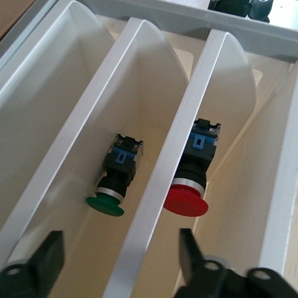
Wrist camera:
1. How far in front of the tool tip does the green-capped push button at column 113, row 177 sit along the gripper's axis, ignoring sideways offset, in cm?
8.1cm
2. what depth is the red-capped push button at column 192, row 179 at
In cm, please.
19.8cm
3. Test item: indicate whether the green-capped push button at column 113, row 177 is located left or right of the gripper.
left
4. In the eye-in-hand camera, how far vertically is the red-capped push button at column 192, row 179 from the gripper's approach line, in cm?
3.1cm up
